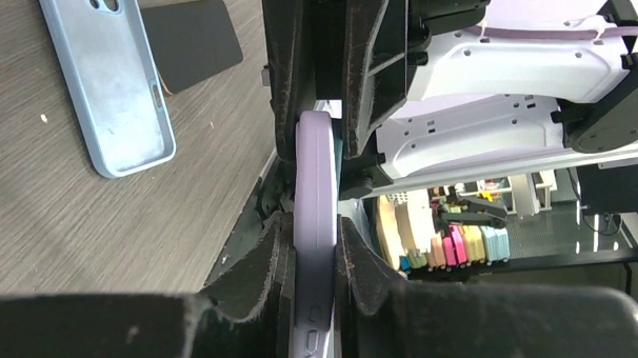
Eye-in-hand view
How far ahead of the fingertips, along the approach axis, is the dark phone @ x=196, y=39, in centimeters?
28.4 centimeters
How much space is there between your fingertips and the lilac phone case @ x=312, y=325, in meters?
0.045 meters
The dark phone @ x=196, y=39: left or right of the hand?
Left
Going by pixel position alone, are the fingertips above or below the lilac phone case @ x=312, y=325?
Above
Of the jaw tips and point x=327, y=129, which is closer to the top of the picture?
Point x=327, y=129
